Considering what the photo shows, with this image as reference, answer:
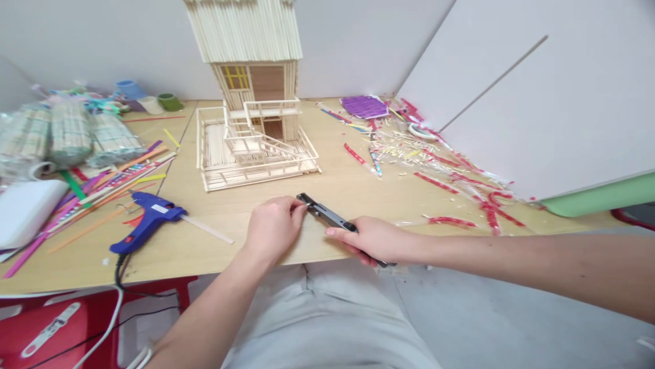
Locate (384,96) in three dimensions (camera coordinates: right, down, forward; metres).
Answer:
(0.184, -0.388, 0.638)

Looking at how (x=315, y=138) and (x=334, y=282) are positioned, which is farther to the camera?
(x=315, y=138)

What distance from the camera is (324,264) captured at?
41.8cm

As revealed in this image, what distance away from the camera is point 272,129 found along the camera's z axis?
1.501ft

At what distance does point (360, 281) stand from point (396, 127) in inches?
21.01

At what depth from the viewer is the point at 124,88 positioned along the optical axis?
375 millimetres

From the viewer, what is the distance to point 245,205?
1.030ft

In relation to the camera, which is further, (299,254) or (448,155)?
(448,155)

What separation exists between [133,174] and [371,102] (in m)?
0.686

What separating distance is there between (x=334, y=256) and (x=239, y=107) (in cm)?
38.5

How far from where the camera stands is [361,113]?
56.6 centimetres

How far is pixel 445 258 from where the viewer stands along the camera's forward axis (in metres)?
0.191

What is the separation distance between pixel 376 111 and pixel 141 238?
0.679 m

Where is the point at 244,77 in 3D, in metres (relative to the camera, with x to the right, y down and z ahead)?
(-0.141, -0.239, 0.290)

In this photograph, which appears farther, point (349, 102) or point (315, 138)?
point (349, 102)

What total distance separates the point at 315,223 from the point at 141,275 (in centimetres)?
27.0

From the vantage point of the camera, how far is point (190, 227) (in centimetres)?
26.6

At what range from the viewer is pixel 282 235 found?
22.5cm

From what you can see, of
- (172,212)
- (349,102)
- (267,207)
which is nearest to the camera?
(267,207)

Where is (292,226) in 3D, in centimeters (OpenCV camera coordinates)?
(-5.0, 7.7, 24.1)

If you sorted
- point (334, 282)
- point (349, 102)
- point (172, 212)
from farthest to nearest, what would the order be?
point (349, 102), point (334, 282), point (172, 212)

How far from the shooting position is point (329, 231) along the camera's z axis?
0.857ft

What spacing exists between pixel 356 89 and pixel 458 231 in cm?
63.6
